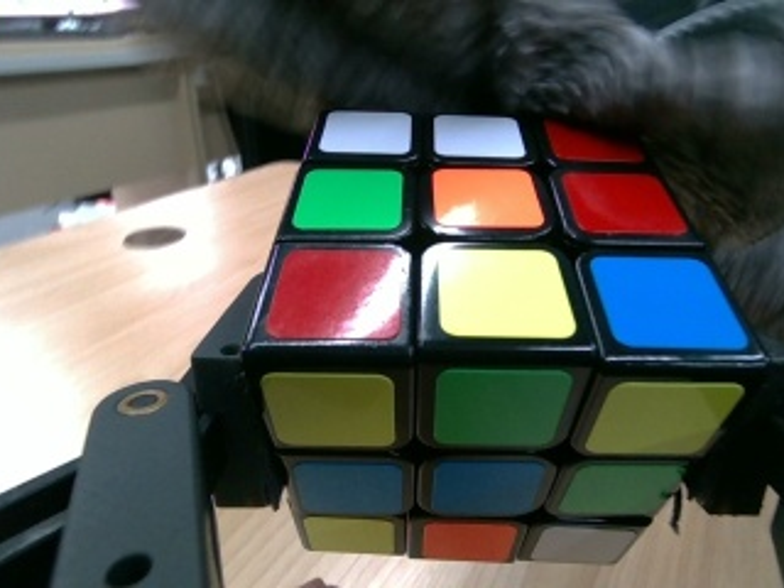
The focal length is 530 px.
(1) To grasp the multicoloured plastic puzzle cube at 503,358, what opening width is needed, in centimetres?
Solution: 6.2 cm
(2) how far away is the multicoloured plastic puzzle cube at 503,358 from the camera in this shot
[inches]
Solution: Around 2.5 in.
